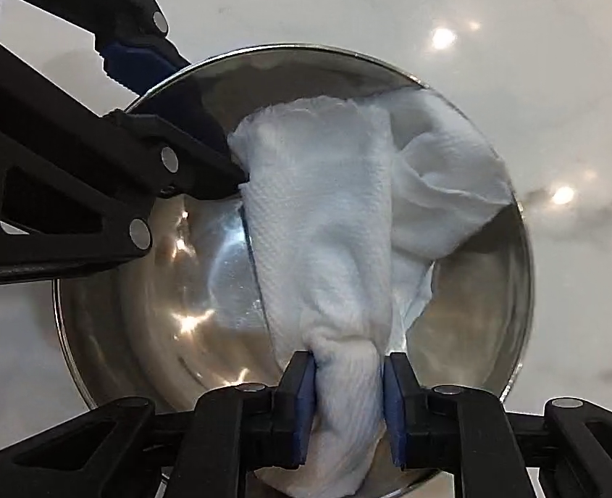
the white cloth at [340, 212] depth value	5.3 inches
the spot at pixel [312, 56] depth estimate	5.2 inches
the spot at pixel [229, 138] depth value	5.7 inches
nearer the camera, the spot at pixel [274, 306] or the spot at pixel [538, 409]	the spot at pixel [274, 306]
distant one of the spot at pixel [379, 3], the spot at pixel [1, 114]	the spot at pixel [379, 3]
